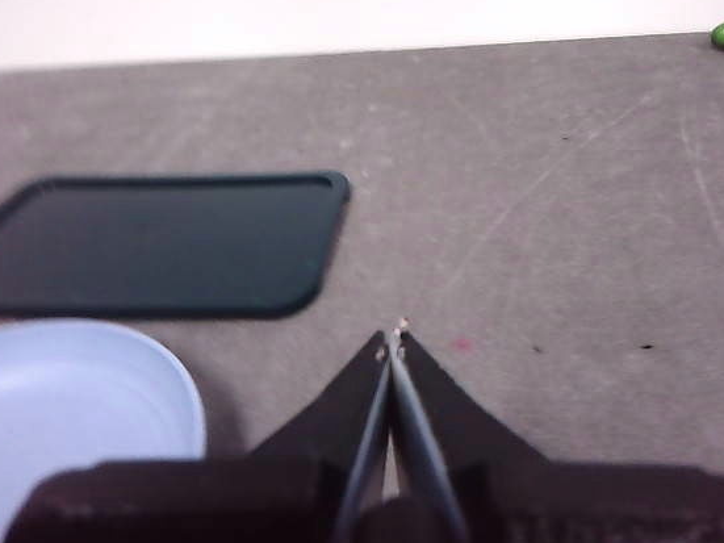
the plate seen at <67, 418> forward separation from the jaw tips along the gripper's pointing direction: 12.9 cm
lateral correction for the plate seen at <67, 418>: left
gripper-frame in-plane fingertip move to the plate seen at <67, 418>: left: 15.5 cm, down: 11.4 cm
